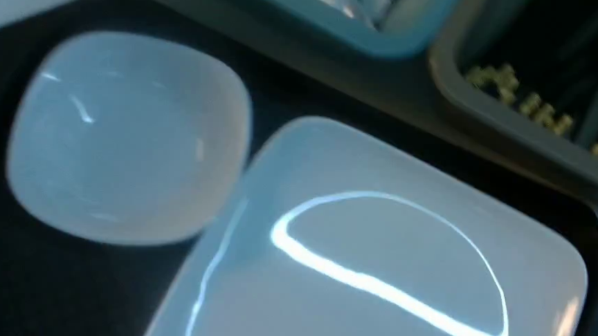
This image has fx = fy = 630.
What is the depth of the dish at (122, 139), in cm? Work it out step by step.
Physical span ≈ 12.6 cm
Opposite edges: (102, 242), (158, 38)
Span in pixels = √((158 - 102)² + (242 - 38)²) = 212 px
Depth = focal length · physical span / span in pixels = 630 · 12.6 / 212 = 37.4 cm
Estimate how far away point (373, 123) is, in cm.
41.7
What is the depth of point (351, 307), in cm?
39.4
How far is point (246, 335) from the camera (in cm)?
37.7
